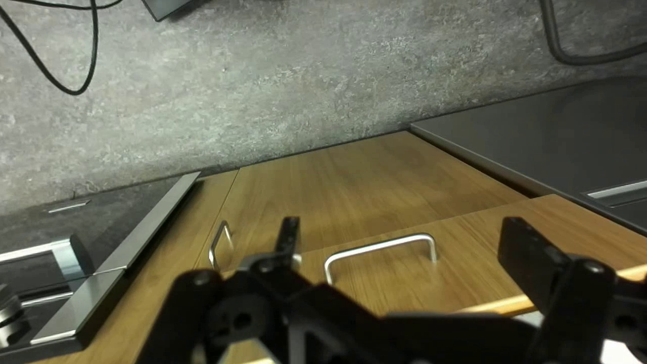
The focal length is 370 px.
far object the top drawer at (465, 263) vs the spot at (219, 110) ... The spot at (219, 110).
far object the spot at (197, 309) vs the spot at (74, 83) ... The spot at (74, 83).
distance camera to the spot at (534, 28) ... 104.5 cm.
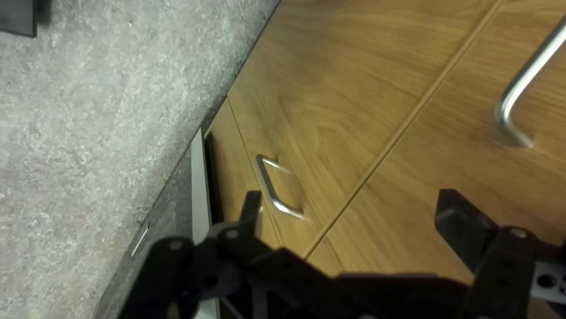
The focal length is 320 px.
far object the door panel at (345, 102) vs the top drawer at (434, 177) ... The door panel.
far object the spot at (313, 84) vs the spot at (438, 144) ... The spot at (313, 84).
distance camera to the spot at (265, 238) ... 33.5 cm.
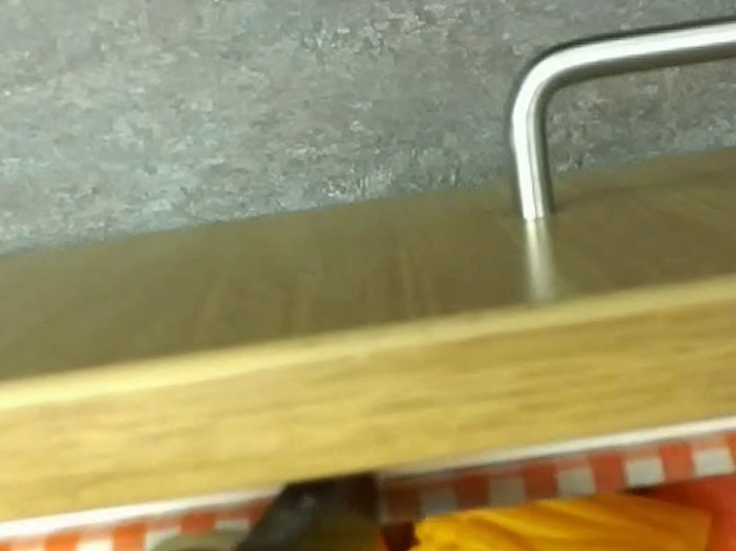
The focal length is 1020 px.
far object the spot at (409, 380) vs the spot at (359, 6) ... The spot at (359, 6).
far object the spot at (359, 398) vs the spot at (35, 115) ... The spot at (35, 115).
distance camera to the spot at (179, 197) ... 95.3 cm.
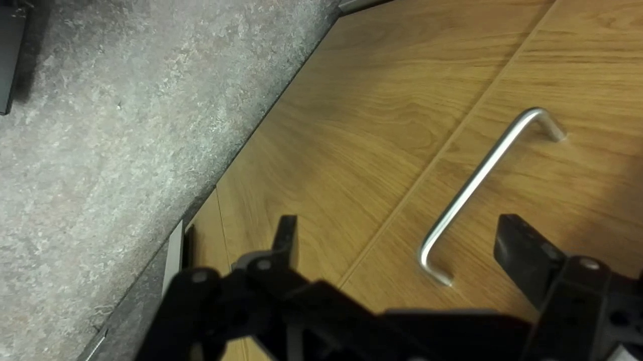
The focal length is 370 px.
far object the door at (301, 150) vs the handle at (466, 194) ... The door.
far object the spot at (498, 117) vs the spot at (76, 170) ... The spot at (76, 170).
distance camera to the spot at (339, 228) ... 32.7 cm.
